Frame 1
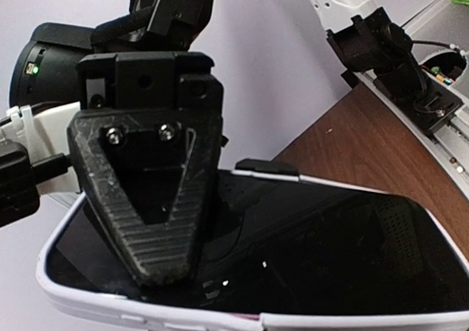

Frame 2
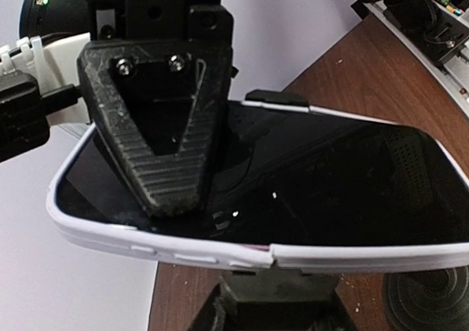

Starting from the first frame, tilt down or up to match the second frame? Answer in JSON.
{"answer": "down"}
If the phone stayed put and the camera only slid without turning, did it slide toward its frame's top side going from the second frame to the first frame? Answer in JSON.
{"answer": "yes"}
